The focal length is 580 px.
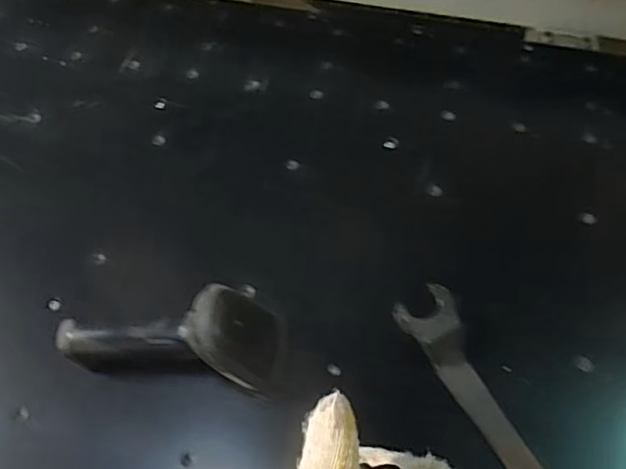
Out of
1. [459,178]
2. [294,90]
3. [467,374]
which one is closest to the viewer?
[467,374]

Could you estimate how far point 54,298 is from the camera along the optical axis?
51.4 cm

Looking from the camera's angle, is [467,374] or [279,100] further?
[279,100]

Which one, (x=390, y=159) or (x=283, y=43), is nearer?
(x=390, y=159)

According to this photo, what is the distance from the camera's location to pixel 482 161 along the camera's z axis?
572 mm

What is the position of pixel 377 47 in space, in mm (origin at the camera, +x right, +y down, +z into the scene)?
(72, -211, 655)

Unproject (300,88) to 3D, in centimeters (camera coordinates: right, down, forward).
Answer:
(-1.4, -15.6, 62.7)

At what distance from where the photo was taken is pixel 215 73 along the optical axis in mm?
647

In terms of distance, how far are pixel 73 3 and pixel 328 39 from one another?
0.32 m

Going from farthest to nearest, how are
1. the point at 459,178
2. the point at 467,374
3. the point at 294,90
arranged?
the point at 294,90, the point at 459,178, the point at 467,374

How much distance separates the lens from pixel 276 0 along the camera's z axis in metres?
1.06

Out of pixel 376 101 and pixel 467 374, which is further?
pixel 376 101

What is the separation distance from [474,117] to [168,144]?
12.38 inches

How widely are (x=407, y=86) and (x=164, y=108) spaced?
0.853ft

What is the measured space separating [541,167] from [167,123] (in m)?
0.38

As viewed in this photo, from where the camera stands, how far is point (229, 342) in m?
0.42

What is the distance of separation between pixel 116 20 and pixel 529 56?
1.577 feet

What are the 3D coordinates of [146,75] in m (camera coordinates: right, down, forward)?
(-0.182, -0.174, 0.646)

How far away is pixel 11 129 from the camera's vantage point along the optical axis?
0.61 metres

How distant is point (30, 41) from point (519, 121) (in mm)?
554

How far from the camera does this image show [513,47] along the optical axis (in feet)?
2.17

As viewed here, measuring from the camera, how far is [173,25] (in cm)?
68.7

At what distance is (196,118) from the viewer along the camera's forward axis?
0.61 m
